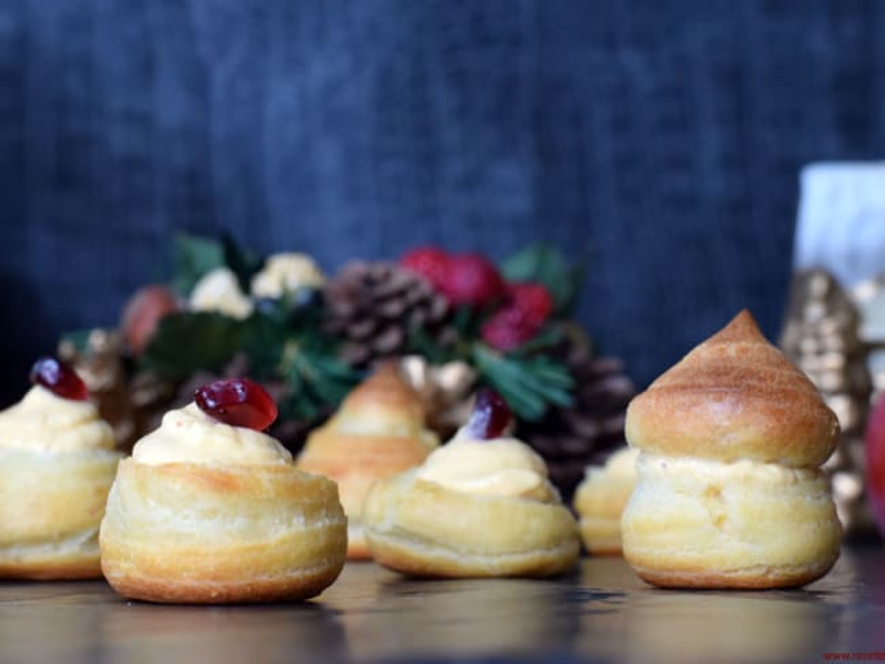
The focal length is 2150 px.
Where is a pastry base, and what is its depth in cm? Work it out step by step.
Location: (222, 532)
Edge pixels: (102, 532), (345, 535)
Size in pixels = sqrt((345 - 102)^2 + (535 - 532)^2) = 243 px
Actual size ≈ 4.9 cm
Depth = focal length * actual size / size in pixels = 2150 * 4.9 / 243 = 43.4 cm
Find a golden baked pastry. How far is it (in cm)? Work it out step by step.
Location: (730, 471)
Edge pixels: (727, 585), (741, 313)
Size in pixels = sqrt((741 - 727)^2 + (585 - 313)^2) = 272 px
Actual size ≈ 5.8 cm
Depth = focal length * actual size / size in pixels = 2150 * 5.8 / 272 = 45.8 cm
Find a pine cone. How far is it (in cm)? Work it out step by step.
Location: (583, 417)
Edge pixels: (557, 486), (605, 358)
Size in pixels = sqrt((605 - 557)^2 + (486 - 358)^2) = 137 px
Actual size ≈ 4.2 cm
Depth = focal length * actual size / size in pixels = 2150 * 4.2 / 137 = 65.9 cm
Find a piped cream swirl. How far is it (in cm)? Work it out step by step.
Location: (206, 442)
Edge pixels: (142, 438), (287, 451)
Size in pixels = sqrt((287 - 142)^2 + (451 - 438)^2) = 146 px
Actual size ≈ 3.0 cm
Depth = focal length * actual size / size in pixels = 2150 * 3.0 / 146 = 44.2 cm
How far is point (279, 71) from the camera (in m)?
0.890
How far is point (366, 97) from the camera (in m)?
0.881
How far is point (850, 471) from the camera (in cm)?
63.7
